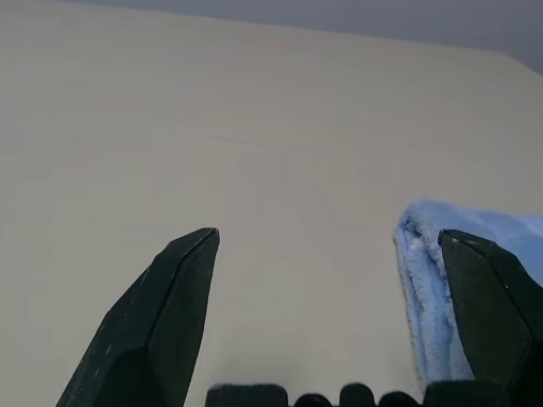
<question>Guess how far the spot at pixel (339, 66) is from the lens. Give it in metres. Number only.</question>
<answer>0.618</answer>
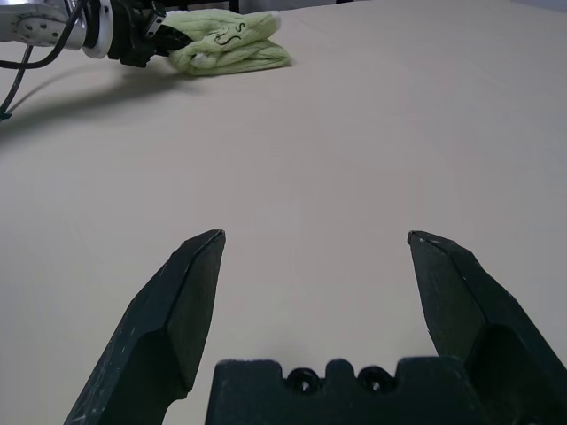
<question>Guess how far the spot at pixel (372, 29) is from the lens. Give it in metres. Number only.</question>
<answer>0.675</answer>
